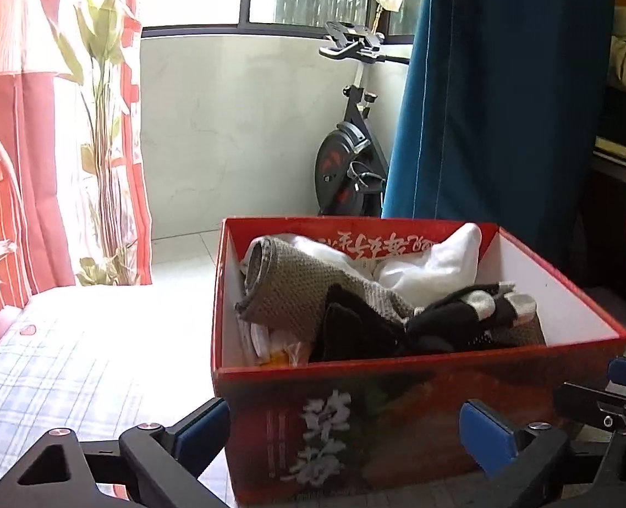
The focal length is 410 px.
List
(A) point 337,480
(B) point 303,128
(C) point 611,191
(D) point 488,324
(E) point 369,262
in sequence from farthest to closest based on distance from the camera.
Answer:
(B) point 303,128, (C) point 611,191, (E) point 369,262, (D) point 488,324, (A) point 337,480

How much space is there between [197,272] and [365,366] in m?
1.539

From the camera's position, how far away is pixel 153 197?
1.908m

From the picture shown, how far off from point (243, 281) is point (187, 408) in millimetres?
132

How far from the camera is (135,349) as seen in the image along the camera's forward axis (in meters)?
0.406

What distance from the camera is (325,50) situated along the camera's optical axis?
144.5cm

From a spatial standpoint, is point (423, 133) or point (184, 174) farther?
point (184, 174)

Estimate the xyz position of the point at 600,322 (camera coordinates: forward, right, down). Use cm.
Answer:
(27.8, 23.8, 5.0)

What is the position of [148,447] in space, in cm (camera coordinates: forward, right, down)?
(8.2, -3.9, 4.3)

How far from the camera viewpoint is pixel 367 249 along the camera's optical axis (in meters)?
0.428

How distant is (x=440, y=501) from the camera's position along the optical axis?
256 mm

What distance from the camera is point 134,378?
36.5 cm

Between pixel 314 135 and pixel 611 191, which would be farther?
pixel 314 135

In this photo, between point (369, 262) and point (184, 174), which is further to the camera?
point (184, 174)

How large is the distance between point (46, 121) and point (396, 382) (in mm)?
602

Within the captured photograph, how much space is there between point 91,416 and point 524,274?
442mm

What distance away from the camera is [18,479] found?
6.1 cm

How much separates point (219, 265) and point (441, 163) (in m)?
0.346

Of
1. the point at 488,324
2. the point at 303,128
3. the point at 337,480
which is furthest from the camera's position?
the point at 303,128

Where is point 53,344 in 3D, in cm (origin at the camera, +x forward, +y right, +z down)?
(39.6, -30.0, 9.2)

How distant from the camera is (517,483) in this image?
0.063 m

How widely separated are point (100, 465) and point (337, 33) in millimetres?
1835

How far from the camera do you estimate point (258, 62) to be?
186.0 cm
